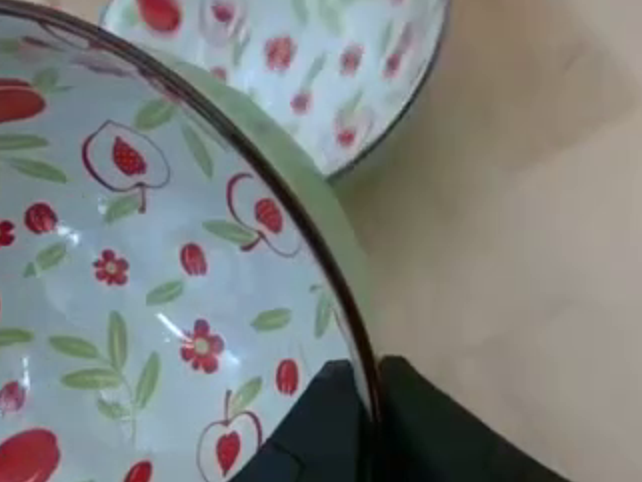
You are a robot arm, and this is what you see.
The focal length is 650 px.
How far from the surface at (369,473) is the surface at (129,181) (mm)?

89mm or so.

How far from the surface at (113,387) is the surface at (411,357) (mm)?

98mm or so.

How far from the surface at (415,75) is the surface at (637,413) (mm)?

116mm or so.

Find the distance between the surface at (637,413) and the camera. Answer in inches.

I'd say 7.3in.

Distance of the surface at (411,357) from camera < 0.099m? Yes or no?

No

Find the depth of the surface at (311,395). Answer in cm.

Maybe 8.9cm.

